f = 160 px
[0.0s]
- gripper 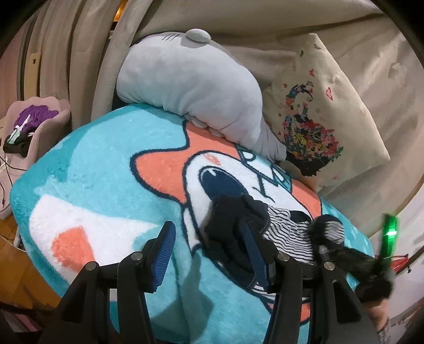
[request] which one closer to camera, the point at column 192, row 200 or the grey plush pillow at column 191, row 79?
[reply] the point at column 192, row 200
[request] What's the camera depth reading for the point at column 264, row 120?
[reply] 13.4 in
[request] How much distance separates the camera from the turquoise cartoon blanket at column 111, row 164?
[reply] 7.5 in
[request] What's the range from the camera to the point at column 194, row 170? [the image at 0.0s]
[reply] 10.2 in
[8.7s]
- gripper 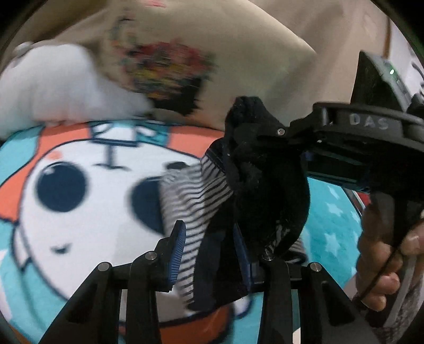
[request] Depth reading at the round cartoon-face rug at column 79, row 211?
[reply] 5.5 in
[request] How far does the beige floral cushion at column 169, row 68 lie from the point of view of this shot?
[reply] 7.6 in
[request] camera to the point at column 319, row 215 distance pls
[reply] 10.6 in
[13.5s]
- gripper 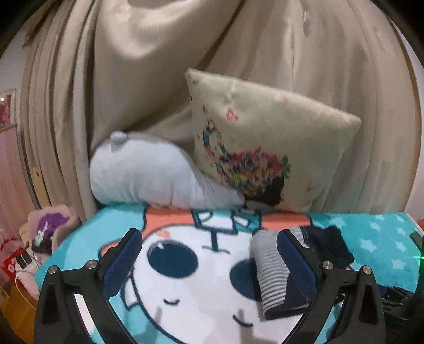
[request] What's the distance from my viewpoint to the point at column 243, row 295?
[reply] 7.5 in
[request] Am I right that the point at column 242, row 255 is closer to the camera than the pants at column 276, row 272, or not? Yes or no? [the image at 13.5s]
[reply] no
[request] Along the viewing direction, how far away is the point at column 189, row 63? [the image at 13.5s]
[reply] 13.1 in
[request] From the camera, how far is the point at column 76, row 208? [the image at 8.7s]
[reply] 5.5 in
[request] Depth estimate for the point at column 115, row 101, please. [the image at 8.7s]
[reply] 9.0 in
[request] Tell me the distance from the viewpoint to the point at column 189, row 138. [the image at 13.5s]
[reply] 15.8 in
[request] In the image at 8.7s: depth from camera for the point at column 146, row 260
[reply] 2.8 in
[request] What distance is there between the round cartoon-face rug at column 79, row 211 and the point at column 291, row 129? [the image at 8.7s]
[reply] 8.5 in
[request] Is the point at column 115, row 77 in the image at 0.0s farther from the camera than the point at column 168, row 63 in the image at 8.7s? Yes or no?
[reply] yes
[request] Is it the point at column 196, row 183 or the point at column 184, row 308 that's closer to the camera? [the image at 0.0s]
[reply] the point at column 184, row 308
